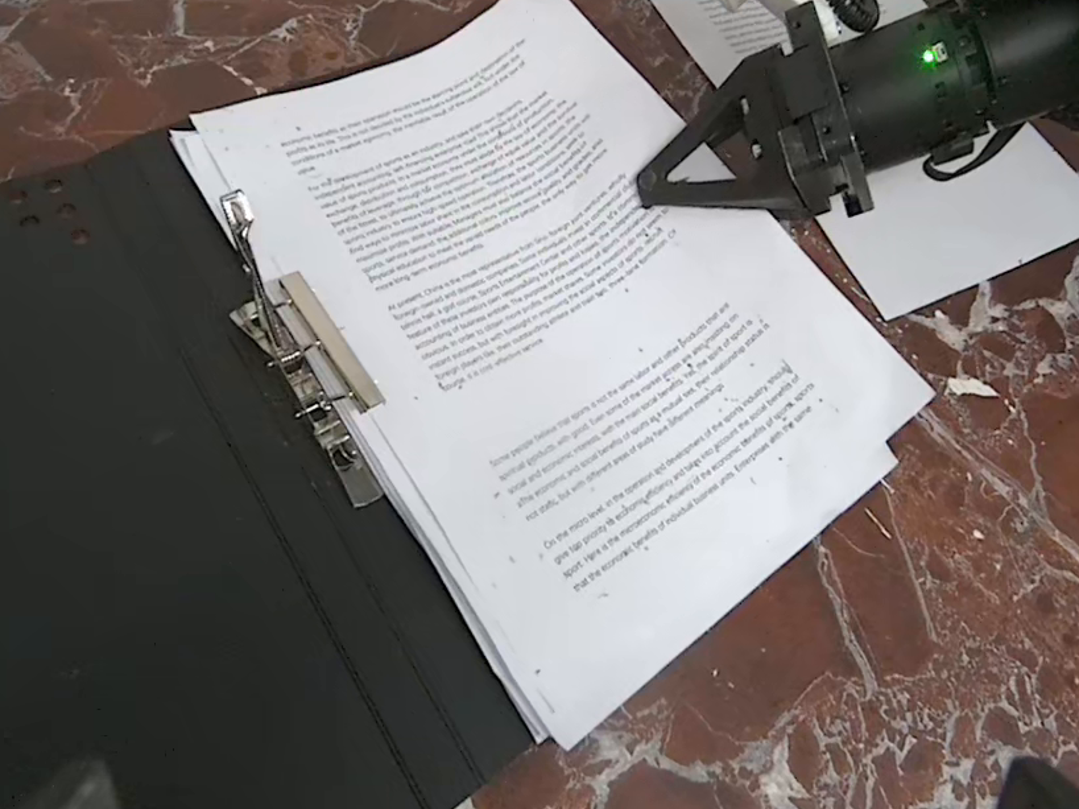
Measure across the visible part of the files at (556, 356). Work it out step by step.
Physical size ≈ 31.1 cm
Edge pixels: (321, 84), (755, 586)
Apparent size = √((755 - 321)² + (586 - 84)²) = 664 px
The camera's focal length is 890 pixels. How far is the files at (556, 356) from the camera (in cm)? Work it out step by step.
Distance = focal length × physical size / apparent size = 890 × 31.1 / 664 = 41.7 cm
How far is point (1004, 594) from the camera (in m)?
0.395
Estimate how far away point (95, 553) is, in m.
0.319
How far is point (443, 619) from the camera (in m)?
0.334
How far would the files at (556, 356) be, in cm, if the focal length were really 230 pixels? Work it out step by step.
Distance = focal length × physical size / apparent size = 230 × 31.1 / 664 = 10.8 cm
